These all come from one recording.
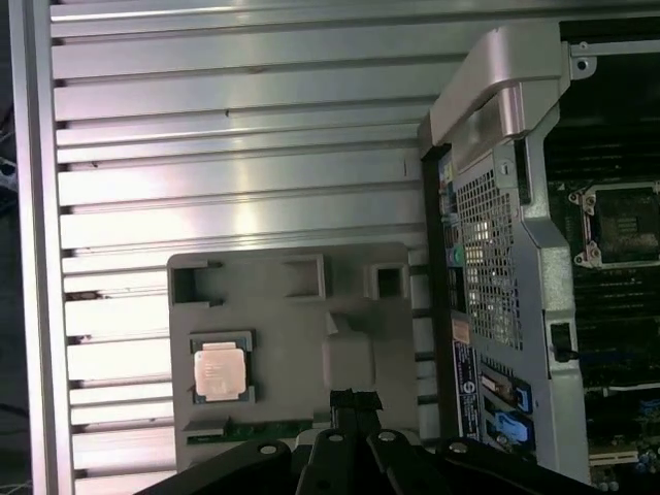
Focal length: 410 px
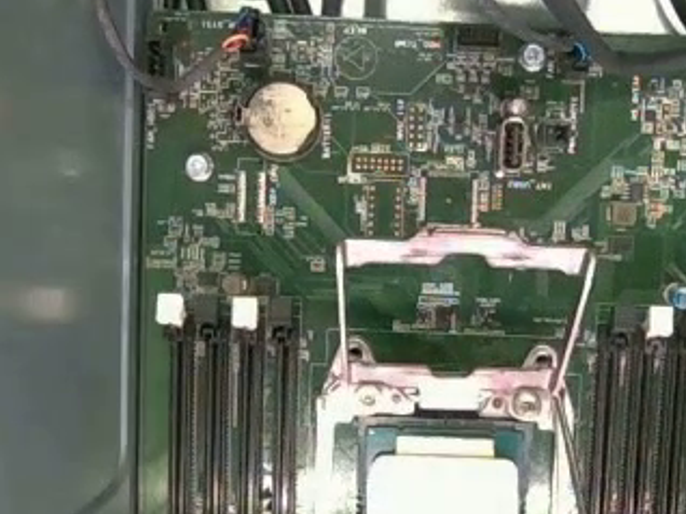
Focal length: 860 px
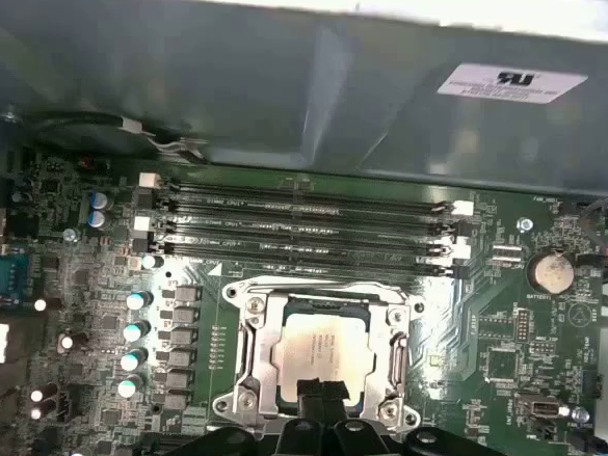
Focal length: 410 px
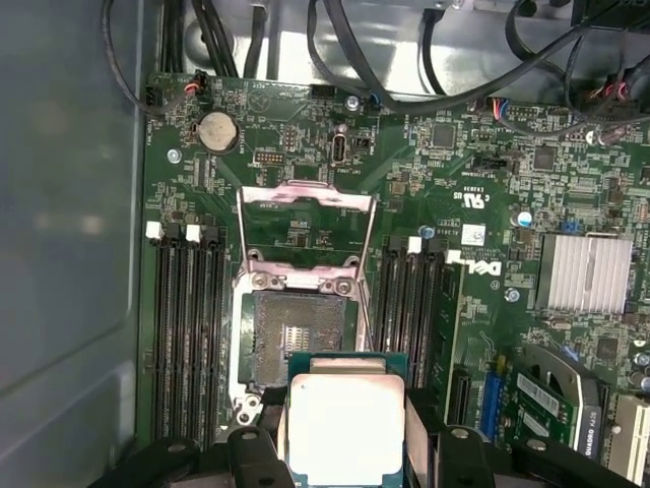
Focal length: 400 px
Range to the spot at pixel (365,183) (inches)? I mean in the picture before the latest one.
Roughly 8.4 in.
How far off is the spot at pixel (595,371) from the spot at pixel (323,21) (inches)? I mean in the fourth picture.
It comes to 10.4 in.
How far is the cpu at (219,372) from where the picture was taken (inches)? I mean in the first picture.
Close to 13.6 in.
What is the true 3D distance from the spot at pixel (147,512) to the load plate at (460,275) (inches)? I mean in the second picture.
It's about 4.7 in.
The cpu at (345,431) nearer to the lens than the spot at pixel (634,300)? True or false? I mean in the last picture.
true
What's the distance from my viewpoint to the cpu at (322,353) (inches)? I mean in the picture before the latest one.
Roughly 7.8 in.
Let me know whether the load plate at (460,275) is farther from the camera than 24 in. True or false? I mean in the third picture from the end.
false
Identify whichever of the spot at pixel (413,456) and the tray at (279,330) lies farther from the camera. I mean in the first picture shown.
The tray at (279,330) is further away.
